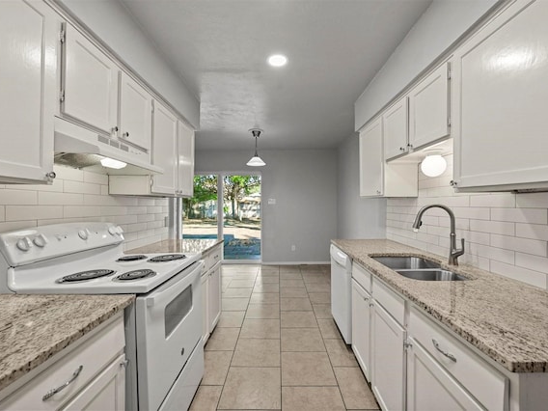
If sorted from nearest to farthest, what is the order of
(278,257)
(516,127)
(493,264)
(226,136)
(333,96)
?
(516,127), (493,264), (333,96), (226,136), (278,257)

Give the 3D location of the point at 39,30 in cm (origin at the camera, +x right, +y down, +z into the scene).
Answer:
(-97, -73, 117)

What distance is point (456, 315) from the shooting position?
0.99 metres

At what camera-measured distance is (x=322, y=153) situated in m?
6.11

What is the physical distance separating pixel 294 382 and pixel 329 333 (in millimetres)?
867

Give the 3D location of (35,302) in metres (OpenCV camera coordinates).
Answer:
(-0.99, 0.40, 1.16)

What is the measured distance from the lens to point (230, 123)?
4.14 metres

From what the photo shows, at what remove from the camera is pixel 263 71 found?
256 centimetres

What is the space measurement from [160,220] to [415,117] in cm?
271

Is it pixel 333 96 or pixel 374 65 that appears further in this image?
pixel 333 96

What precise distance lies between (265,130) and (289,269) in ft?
9.14

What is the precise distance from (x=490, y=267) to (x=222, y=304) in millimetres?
3041

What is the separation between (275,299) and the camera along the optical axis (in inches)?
153

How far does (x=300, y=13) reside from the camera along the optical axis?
177 centimetres

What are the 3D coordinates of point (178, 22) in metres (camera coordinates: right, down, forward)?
(-0.64, -1.23, 1.87)

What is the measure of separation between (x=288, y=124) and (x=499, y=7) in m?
3.21

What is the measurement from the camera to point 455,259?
1780mm

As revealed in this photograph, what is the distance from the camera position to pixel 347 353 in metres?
2.46

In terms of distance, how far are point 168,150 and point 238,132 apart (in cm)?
232

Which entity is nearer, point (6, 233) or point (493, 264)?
point (6, 233)

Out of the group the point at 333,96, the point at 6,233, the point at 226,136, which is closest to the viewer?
the point at 6,233

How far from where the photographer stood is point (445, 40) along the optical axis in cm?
153

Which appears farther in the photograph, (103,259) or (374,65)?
(374,65)
